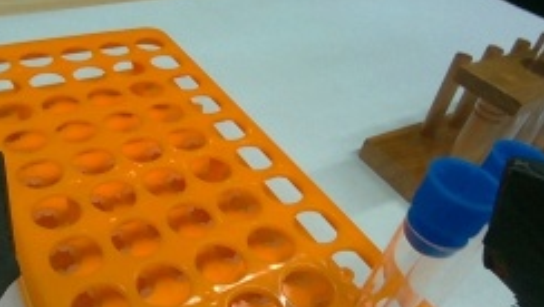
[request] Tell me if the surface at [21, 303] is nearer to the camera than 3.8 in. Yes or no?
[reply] no
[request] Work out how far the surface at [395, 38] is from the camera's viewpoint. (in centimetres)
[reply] The depth is 48.3 cm.
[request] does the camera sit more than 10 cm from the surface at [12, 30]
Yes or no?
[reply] yes
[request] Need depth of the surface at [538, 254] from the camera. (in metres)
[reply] The depth is 0.080 m.
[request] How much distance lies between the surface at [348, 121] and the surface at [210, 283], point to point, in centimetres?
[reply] About 21.4 cm apart.
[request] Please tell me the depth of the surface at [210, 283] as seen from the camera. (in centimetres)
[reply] 16.4 cm from the camera.
